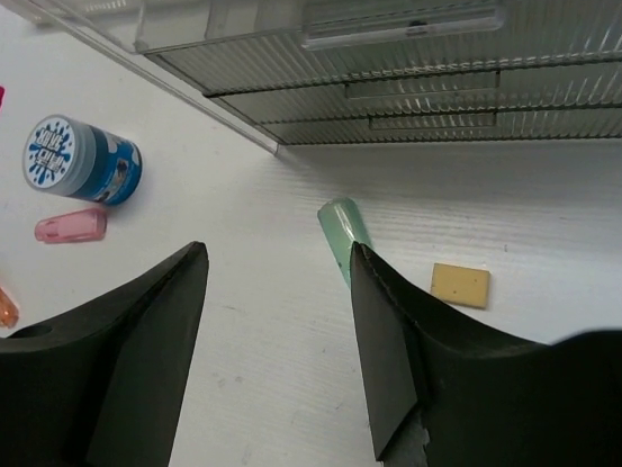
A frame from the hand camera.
If you removed whichever of the small yellow block at pixel <460, 284> or the green cap at pixel <342, 231> is further right in the image, which would remain? the green cap
Which side of centre would the small yellow block at pixel <460, 284> appear on in a copy of this photo wrongly mirrored left-to-right once, left or right? left
